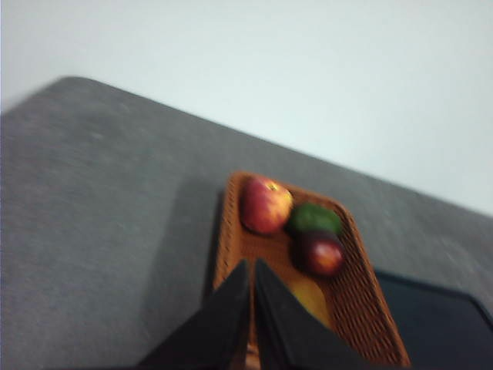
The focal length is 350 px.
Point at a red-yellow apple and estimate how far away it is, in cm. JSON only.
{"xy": [265, 204], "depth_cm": 45.0}
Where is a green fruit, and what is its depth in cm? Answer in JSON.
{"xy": [313, 218], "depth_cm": 48.4}
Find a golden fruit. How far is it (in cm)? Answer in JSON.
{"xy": [308, 295], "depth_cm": 35.8}
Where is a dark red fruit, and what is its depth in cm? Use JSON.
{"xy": [322, 253], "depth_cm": 42.8}
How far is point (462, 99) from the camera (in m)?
0.76
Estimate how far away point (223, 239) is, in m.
0.38
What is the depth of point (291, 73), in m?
0.71
